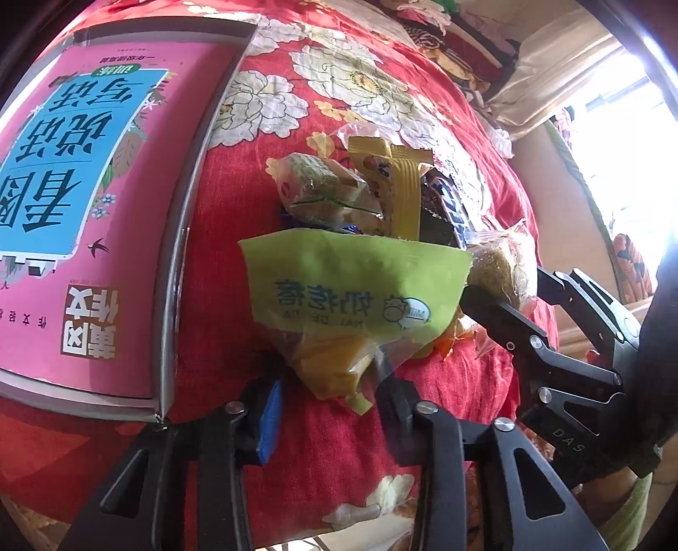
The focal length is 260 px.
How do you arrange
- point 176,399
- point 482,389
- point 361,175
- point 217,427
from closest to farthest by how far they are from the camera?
point 217,427 → point 176,399 → point 361,175 → point 482,389

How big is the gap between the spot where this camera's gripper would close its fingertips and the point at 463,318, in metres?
0.084

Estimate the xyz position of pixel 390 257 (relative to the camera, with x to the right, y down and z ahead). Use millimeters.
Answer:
(18, -10, 81)

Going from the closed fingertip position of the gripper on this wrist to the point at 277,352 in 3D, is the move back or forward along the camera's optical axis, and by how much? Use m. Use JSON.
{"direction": "back", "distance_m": 0.019}

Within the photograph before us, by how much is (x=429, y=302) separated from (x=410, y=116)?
0.238 m

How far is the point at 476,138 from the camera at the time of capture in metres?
0.326

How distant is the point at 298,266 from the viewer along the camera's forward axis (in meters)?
0.085

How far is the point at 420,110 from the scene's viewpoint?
0.762ft

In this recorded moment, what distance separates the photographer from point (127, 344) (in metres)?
0.082

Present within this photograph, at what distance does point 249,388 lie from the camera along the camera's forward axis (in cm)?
9.0

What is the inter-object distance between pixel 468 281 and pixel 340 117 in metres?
0.156

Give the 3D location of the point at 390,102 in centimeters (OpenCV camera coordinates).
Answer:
(6.1, -20.2, 22.4)

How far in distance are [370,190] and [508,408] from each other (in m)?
0.238

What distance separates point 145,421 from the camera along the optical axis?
0.075 m

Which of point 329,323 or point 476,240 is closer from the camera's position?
point 329,323

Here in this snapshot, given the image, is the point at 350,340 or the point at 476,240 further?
the point at 476,240

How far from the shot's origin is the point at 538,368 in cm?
8.9

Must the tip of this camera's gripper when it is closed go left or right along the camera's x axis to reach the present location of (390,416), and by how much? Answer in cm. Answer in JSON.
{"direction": "right", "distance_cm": 1.9}

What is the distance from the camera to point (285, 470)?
0.317ft

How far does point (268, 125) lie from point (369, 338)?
0.147 m

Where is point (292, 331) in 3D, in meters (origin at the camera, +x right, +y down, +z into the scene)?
(-0.016, 0.016, 0.099)

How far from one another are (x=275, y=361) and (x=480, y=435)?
0.277 feet

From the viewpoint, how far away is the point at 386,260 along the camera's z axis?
81mm

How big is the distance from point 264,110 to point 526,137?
179.3 centimetres

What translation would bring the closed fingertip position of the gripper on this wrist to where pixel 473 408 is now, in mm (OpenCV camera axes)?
(104, 52, 29)

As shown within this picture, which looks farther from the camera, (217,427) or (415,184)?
(415,184)

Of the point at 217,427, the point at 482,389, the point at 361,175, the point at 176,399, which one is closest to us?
the point at 217,427
